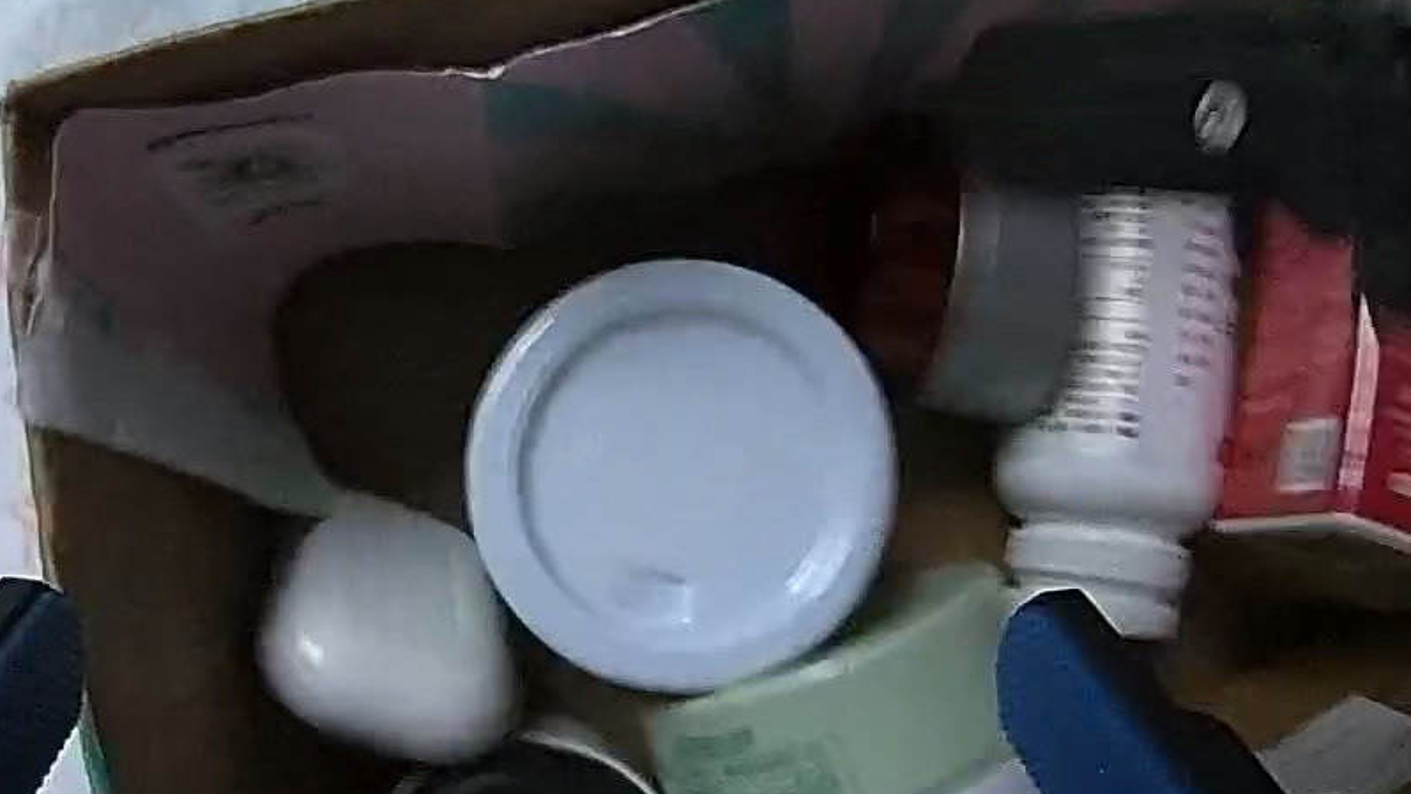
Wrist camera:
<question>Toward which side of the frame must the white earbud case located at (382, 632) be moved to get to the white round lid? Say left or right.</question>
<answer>right</answer>
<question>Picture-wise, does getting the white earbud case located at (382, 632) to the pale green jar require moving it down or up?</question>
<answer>down</answer>
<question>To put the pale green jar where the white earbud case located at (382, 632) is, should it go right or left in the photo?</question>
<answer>left</answer>
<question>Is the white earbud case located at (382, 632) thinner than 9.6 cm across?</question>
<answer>Yes.</answer>
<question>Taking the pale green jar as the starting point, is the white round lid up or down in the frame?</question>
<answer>up</answer>
